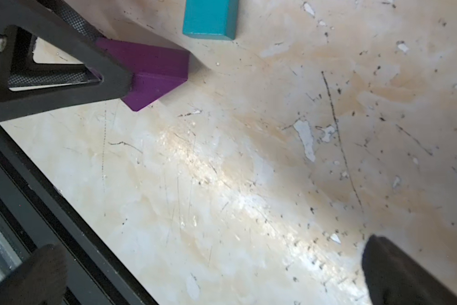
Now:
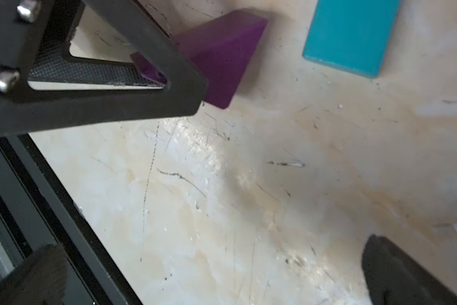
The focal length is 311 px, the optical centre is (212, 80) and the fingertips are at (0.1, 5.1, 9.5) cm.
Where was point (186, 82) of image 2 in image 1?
[114, 75]
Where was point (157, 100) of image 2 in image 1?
[96, 89]
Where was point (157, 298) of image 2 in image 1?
[119, 240]
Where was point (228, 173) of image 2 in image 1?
[155, 131]
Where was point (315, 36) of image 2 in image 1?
[187, 18]
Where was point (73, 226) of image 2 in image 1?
[54, 203]
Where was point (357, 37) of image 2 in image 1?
[210, 13]
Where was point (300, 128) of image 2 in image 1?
[195, 85]
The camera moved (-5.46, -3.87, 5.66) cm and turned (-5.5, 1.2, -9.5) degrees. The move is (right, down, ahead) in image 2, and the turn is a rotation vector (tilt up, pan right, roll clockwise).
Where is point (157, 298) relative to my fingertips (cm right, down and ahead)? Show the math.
In image 1: (119, 240)
Lens distortion: small
Without the rotation = (119, 240) rotated by (5.5, -1.2, 9.5) degrees = (94, 188)
Parallax in y = 188 - 298 = -110 px
Pixels from centre = 188 - 80 = 108 px
Depth = (focal length · move down - pixels from centre · move ahead) / parallax = (311 · (-3.87) - 108 · 5.66) / (-110) = (-1203.57 - 611.28) / (-110) = -1814.85 / (-110) = 16.5 cm
Right of the camera ≈ -2.9 cm
Down from the camera ≈ 10.8 cm
From the fingertips = (right, down, depth) - fingertips = (-2.9, 10.8, 16.5) - (0.1, 5.1, 9.5) = (-3.0, 5.7, 7.0) cm
Between the fingers? no
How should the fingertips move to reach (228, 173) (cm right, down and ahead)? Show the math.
In image 1: (155, 131)
Lens distortion: small
Without the rotation = (155, 131) rotated by (5.5, -1.2, 9.5) degrees = (144, 90)
Parallax in x = 144 - 228 = -84 px
Pixels from centre = 144 - 212 = -68 px
Depth = (focal length · move right - pixels from centre · move ahead) / parallax = (311 · (-5.46) - (-68) · 5.66) / (-84) = (-1698.06 - (-384.88)) / (-84) = -1313.18 / (-84) = 15.6 cm
Right of the camera ≈ 0.8 cm
Down from the camera ≈ 4.4 cm
From the fingertips = (right, down, depth) - fingertips = (0.8, 4.4, 15.6) - (0.1, 5.1, 9.5) = (0.7, -0.7, 6.1) cm
Between the fingers? no
